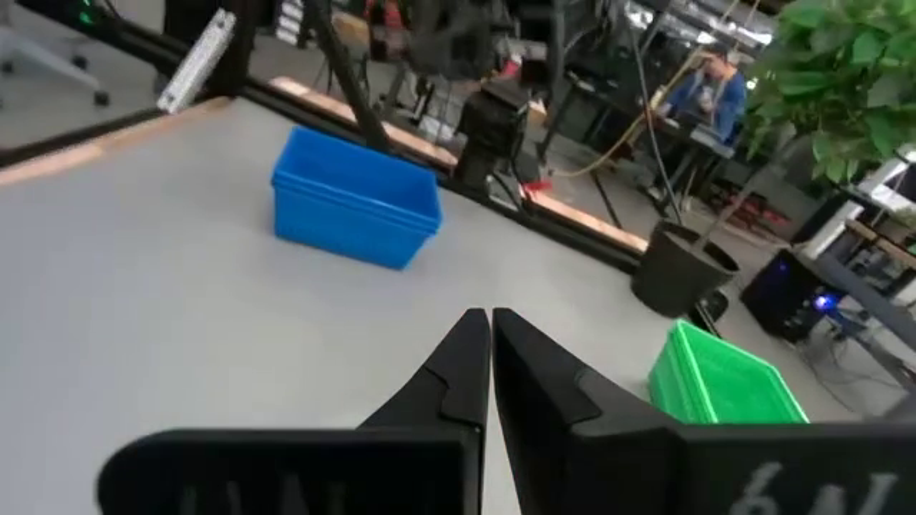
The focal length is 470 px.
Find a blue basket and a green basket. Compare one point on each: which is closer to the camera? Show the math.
Blue basket: pixel (358, 208), depth ≈ 40.8 cm
Green basket: pixel (726, 384), depth ≈ 46.7 cm
Comparison: 40.8 < 46.7
Answer: blue basket
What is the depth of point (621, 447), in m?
0.043
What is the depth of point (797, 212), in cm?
460.8
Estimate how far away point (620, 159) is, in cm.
447.6
